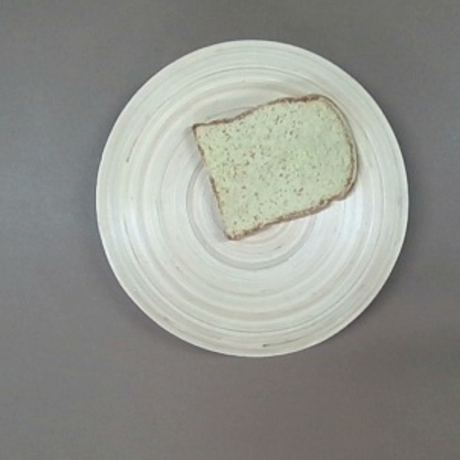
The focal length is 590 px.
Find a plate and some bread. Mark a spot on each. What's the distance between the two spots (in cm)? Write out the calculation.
Plate: at (276, 291), depth ≈ 60.7 cm
Bread: at (282, 159), depth ≈ 57.2 cm
Difference in the image plane ≈ 12.7 cm
Depth difference = 60.7 - 57.2 = 3.5 cm
Straight-line distance = sqrt(difference in the image plane^2 + depth difference^2) = sqrt(12.7^2 + 3.5^2) = 13.2 cm
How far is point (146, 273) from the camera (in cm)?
59.9
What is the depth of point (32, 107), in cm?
60.2
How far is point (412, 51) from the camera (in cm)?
58.7
